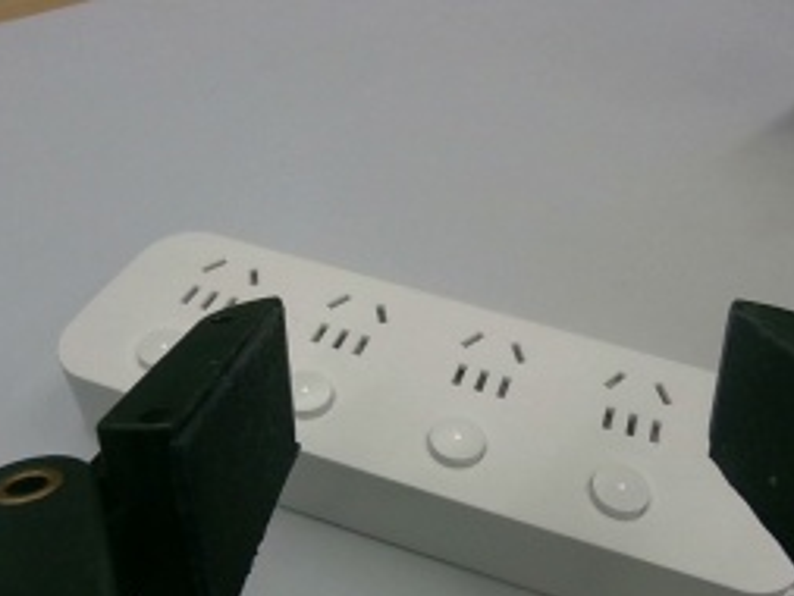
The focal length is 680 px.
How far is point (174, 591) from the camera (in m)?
0.078
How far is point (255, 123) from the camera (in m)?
0.335
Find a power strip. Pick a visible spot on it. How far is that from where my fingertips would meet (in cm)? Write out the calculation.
Where the fingertips would meet: pixel (519, 388), depth ~ 11.2 cm
Power strip: pixel (500, 434), depth ~ 17.8 cm
Forward = object depth - fingertip depth = 17.8 - 11.2 = 6.6 cm
Right of the fingertips ~ 0.1 cm
Down from the fingertips ~ 1.3 cm
Total distance = sqrt(forward**2 + right**2 + down**2) = sqrt(6.6**2 + 0.1**2 + 1.3**2) = 6.7 cm
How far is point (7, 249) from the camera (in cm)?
25.9
